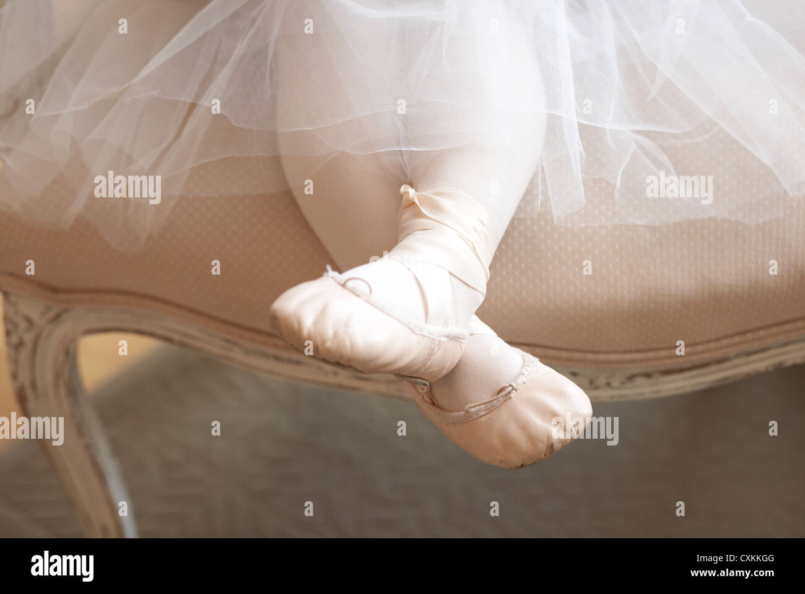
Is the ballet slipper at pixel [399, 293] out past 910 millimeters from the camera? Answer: No.
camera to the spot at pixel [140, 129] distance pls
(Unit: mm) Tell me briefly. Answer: Around 874 millimeters.
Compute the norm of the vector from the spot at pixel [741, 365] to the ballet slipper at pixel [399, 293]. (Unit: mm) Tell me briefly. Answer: Best guess: 416 millimeters.
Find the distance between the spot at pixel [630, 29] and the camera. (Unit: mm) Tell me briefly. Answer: 867 millimeters or so.
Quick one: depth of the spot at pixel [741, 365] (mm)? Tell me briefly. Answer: Roughly 974 millimeters from the viewpoint.
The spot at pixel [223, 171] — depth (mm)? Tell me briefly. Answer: Estimated at 927 millimeters.
